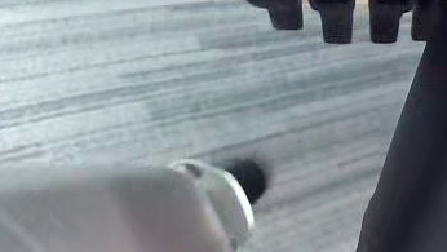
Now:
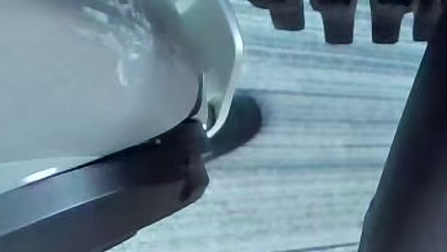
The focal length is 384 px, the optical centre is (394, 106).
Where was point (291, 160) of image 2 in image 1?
[296, 192]
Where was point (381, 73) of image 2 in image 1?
[352, 91]
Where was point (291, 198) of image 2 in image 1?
[306, 224]
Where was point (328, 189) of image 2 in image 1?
[336, 206]
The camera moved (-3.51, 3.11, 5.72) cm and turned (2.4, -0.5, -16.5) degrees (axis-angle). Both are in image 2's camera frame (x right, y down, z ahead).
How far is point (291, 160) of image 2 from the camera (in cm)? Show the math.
In image 1: (296, 192)
Lens distortion: small
With the camera's turn undone = (296, 192) rotated by (-2.4, 0.5, 16.5) degrees = (276, 177)
Shift in y = 177 - 160 = 17 px
Pixels from centre = 177 - 106 = 71 px
Depth = (focal length * move down - pixels from centre * move ahead) / shift = (384 * 3.11 - 71 * 5.72) / 17 = (1194.24 - 406.12) / 17 = 788.12 / 17 = 46.4 cm
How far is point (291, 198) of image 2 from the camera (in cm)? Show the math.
In image 1: (306, 224)
Lens distortion: small
With the camera's turn undone = (306, 224) rotated by (-2.4, 0.5, 16.5) degrees = (276, 211)
Shift in x = 276 - 291 = -15 px
Pixels from centre = 276 - 394 = -118 px
Depth = (focal length * move right - pixels from centre * move ahead) / shift = (384 * (-3.51) - (-118) * 5.72) / (-15) = (-1347.84 - (-674.96)) / (-15) = -672.88 / (-15) = 44.9 cm
